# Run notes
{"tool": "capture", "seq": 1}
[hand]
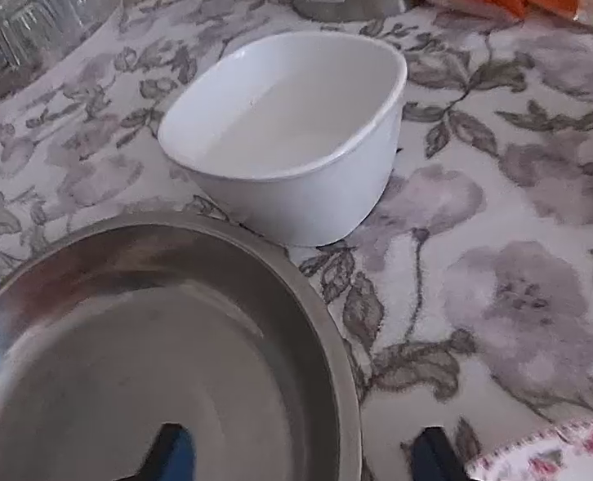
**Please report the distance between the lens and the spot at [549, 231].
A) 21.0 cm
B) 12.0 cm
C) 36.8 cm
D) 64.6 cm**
A)

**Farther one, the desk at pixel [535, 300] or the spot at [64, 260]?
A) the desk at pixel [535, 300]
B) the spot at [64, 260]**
B)

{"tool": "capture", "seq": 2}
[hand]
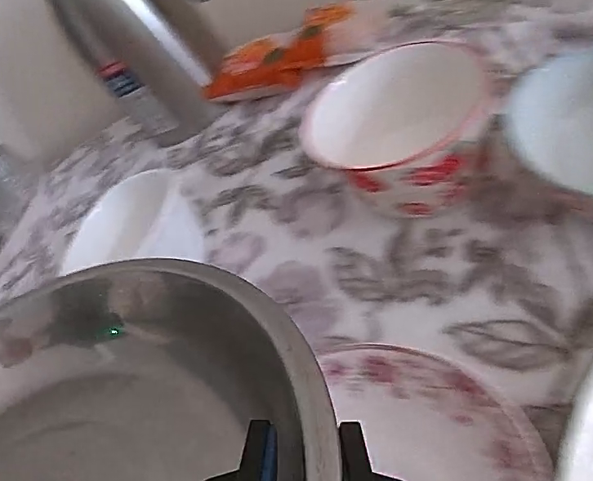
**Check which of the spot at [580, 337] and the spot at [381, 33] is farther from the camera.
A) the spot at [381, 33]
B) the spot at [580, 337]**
A)

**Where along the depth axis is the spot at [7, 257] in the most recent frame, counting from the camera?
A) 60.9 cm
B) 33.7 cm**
A)

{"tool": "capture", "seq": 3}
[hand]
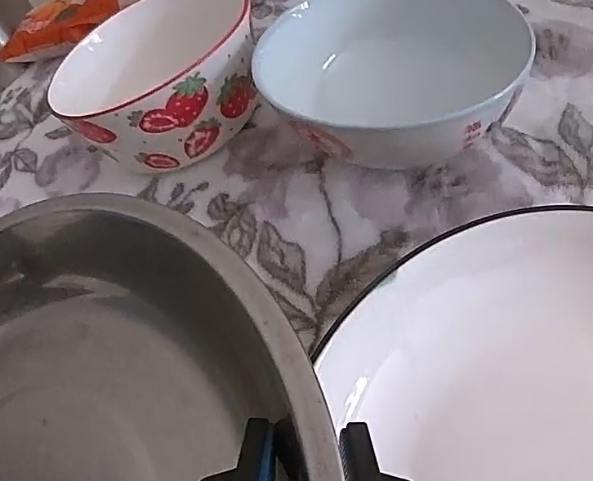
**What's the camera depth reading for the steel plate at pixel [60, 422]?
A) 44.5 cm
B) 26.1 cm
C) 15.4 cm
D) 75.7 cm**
C)

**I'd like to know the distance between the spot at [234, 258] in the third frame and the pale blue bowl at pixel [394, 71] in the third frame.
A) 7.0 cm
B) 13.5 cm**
B)

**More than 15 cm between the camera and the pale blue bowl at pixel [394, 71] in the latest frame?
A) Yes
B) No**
A)

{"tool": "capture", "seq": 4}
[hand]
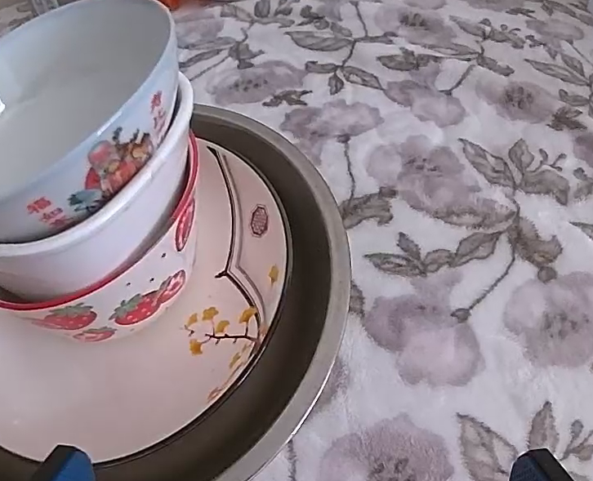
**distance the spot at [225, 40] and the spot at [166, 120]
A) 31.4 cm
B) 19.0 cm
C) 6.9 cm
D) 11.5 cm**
A)

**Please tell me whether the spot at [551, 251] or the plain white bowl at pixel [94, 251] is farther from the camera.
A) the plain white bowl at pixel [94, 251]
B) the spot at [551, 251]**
B)

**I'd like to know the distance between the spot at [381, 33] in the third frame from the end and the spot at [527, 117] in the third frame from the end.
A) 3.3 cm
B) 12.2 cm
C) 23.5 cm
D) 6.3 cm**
C)

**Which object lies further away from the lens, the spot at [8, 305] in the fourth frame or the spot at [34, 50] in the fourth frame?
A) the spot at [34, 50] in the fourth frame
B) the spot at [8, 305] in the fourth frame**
A)

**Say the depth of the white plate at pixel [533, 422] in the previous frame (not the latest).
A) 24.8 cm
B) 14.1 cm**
B)

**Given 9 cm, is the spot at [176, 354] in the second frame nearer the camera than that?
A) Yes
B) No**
B)

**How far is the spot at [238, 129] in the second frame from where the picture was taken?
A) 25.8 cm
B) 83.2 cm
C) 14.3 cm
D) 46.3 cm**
D)

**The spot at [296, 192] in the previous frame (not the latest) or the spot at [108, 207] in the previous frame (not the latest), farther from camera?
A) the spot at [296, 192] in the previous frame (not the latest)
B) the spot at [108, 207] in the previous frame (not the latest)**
A)

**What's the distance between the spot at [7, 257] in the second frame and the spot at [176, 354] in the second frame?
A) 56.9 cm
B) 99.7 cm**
A)

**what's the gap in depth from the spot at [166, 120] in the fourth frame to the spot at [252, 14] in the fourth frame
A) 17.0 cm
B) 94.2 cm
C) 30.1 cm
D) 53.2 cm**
C)

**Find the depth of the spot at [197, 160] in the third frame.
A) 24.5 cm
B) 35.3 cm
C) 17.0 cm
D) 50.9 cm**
A)

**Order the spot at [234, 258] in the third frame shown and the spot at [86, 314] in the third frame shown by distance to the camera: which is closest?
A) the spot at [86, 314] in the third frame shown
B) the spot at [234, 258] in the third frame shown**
B)

